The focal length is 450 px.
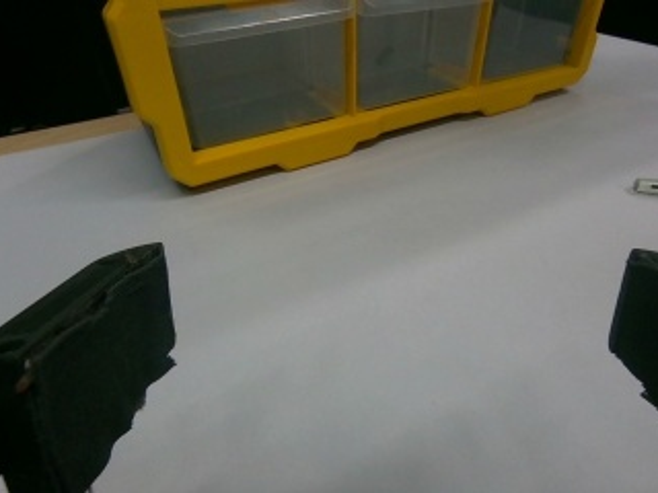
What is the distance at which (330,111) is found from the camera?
32.3 cm

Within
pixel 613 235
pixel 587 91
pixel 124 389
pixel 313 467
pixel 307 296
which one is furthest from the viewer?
pixel 587 91

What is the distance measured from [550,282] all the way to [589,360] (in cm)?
4.9

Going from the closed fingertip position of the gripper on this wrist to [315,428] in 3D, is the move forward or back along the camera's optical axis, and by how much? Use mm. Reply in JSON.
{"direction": "forward", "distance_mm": 54}

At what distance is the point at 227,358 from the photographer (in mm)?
194

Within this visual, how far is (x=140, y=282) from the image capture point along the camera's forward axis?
0.081m

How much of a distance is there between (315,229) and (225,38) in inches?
4.69

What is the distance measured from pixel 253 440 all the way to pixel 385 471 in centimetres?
4.9

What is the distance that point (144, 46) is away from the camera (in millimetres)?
238

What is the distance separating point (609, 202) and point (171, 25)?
0.922 ft

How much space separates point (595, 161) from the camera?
1.050 feet

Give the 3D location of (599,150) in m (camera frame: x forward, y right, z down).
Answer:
(0.331, 0.207, -0.073)

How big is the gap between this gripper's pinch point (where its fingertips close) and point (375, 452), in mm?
81

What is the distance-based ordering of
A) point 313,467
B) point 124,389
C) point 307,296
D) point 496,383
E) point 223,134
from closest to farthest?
point 124,389
point 313,467
point 496,383
point 307,296
point 223,134

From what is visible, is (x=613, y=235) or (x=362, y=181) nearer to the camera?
(x=613, y=235)

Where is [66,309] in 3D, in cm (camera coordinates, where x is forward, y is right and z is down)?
(6.9, -3.9, 0.9)

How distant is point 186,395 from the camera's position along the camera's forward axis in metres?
0.180

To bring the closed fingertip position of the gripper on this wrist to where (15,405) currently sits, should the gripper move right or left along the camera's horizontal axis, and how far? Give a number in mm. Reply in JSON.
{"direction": "left", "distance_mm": 55}

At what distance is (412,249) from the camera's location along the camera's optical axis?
24.7 cm

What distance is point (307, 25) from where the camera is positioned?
0.886ft

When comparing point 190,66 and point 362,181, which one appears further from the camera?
point 362,181

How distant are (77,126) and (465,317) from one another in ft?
1.190

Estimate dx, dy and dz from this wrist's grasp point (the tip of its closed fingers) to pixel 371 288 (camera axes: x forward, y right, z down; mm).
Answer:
(111, 6, 14)

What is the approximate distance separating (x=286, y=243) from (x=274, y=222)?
22 millimetres

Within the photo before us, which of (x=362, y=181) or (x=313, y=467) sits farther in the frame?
(x=362, y=181)

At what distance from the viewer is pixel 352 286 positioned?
0.226 meters

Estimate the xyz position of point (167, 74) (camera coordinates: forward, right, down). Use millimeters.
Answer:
(250, -89, -95)
